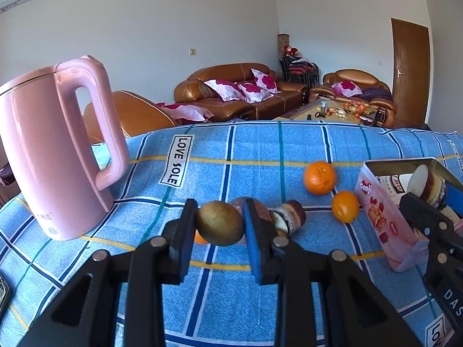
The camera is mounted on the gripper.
width of the small yellow-brown round fruit near <220, 224> in scene = 27mm
foreground pick, the pink kettle near <62, 184> vs the small yellow-brown round fruit near <220, 224> = The small yellow-brown round fruit
